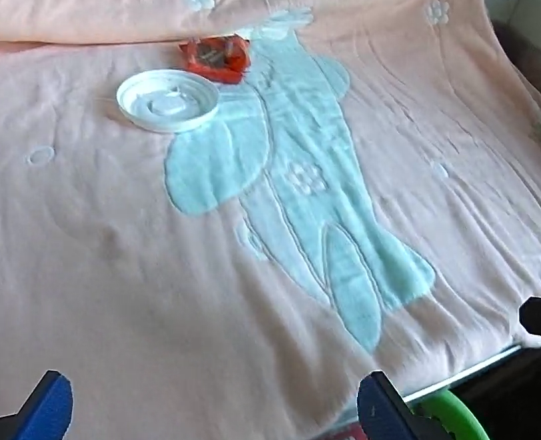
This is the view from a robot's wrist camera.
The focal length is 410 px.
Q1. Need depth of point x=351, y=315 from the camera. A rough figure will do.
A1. ~10 inches

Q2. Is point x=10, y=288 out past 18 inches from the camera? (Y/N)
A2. N

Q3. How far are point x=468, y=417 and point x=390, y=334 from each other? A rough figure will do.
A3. ~6 inches

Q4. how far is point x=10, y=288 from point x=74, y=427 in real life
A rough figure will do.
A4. ~4 inches

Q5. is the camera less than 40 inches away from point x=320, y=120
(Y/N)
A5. Y

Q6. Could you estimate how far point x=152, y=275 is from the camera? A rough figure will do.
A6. ~10 inches

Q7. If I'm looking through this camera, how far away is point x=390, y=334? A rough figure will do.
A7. ~10 inches

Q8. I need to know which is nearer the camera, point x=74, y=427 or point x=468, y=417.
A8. Point x=74, y=427

